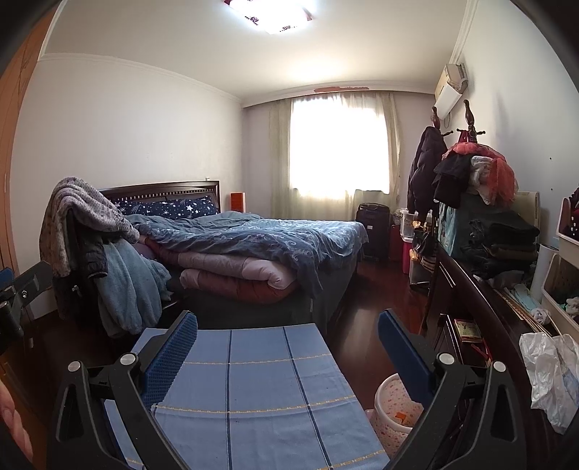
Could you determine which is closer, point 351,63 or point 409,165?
point 351,63

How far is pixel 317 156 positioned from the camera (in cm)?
311.7

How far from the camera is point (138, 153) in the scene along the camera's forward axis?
75.04 inches

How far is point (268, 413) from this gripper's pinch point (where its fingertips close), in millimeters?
379

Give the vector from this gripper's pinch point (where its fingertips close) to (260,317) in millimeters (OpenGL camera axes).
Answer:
(-98, -225, -676)

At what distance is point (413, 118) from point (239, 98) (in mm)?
2934

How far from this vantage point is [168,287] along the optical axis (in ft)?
3.229

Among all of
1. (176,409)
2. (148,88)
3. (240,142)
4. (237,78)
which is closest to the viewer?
(176,409)

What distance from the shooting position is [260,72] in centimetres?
232.9

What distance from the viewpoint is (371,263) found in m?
2.737

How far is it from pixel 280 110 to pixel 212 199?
72.69 inches

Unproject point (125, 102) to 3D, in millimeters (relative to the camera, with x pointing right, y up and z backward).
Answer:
(-1755, 1599, -1534)

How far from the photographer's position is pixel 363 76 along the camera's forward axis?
89.73 inches

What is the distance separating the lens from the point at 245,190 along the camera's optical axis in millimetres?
3775

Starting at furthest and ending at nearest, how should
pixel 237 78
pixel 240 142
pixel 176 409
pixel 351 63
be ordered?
pixel 240 142 > pixel 237 78 > pixel 351 63 > pixel 176 409

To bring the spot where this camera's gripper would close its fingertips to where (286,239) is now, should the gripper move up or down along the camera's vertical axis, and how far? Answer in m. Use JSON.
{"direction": "up", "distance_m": 0.067}

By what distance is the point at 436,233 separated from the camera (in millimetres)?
1565

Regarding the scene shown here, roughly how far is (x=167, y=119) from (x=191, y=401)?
293.6cm

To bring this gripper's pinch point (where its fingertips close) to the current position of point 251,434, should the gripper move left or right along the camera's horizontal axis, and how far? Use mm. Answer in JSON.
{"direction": "left", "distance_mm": 67}

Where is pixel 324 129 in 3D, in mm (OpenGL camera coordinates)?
(568, 1786, -2966)

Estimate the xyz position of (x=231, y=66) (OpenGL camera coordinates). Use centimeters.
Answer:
(-70.5, 235.0, -208.7)

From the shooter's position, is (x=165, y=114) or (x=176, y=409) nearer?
(x=176, y=409)

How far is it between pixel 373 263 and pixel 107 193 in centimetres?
323.5

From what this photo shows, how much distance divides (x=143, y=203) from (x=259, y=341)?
2.188 metres

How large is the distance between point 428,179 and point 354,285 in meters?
1.254

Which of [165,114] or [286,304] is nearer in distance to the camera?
[286,304]

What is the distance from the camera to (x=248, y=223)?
234.1cm
